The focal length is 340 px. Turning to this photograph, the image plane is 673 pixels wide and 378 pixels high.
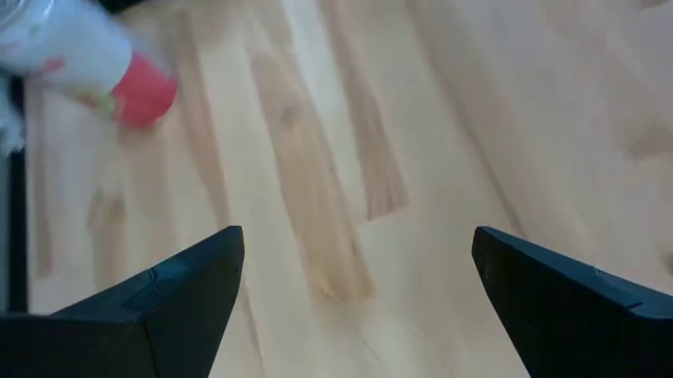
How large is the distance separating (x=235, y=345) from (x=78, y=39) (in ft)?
0.732

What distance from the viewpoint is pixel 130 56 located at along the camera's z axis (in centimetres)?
24.7

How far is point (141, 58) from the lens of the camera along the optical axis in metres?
0.259

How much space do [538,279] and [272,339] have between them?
0.652 ft

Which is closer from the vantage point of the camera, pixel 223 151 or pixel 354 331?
pixel 354 331

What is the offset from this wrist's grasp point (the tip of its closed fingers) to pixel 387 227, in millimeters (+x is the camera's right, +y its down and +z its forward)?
(26, 9, 130)

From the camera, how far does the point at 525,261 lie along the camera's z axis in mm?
83

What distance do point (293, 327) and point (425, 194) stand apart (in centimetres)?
12.8

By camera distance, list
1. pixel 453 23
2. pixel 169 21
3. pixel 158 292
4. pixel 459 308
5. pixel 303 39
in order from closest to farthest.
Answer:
pixel 158 292
pixel 459 308
pixel 453 23
pixel 303 39
pixel 169 21

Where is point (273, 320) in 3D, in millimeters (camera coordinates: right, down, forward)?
(-43, 93, 238)

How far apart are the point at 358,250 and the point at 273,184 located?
0.082m

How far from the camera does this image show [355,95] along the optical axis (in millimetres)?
270

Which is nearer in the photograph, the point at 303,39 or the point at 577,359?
the point at 577,359

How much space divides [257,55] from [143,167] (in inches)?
5.42

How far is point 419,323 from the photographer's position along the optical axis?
220 millimetres

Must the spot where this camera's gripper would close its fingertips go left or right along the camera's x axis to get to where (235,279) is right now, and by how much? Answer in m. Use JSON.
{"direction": "left", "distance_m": 0.039}

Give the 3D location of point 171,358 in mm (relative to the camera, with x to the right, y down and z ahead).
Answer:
(-32, 34, 68)

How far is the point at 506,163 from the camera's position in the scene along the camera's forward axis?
233mm

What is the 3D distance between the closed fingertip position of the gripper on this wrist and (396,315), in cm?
13.5

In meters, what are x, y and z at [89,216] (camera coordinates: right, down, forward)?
(-0.209, 0.025, 0.291)

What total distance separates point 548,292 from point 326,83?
23.5 cm

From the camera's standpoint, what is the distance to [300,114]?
275 millimetres

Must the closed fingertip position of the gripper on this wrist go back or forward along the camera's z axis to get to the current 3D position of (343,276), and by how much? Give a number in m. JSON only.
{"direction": "forward", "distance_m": 0.127}

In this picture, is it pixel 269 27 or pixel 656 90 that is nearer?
pixel 656 90

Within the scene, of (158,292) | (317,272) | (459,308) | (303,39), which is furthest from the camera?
(303,39)

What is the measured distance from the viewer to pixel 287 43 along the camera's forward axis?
295mm

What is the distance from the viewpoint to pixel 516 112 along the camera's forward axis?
0.241 m
